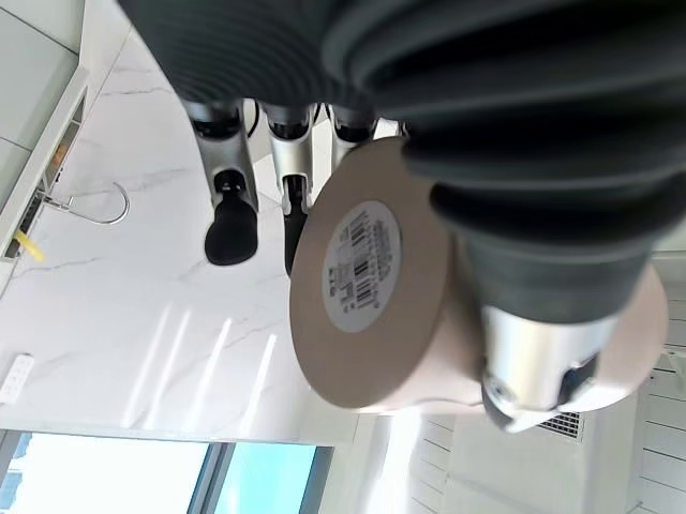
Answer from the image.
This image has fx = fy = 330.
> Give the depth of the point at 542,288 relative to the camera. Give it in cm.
About 7.7cm.
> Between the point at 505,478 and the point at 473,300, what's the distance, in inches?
approx 75.3in
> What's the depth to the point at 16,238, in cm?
Somewhere near 110.5cm.
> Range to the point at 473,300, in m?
About 0.099m.
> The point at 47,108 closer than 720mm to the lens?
no
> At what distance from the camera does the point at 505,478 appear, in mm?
Around 1600mm.
